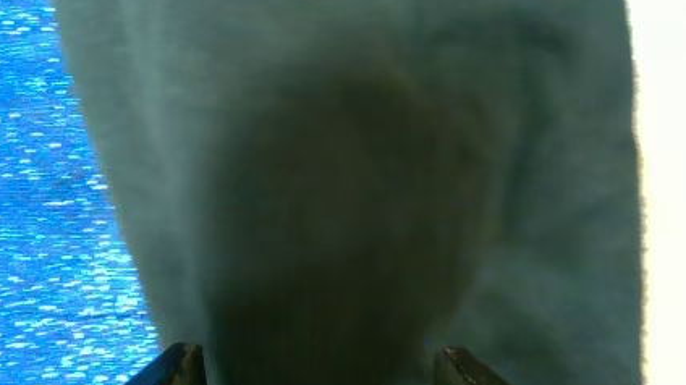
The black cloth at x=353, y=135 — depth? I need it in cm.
12.4 cm.
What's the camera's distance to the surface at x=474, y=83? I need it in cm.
12.7 cm.
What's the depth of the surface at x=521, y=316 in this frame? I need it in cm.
12.4 cm.
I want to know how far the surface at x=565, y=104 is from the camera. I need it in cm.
12.6 cm.
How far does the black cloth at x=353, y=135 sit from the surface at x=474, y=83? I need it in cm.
3.2 cm.
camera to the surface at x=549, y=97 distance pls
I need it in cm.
12.6 cm.
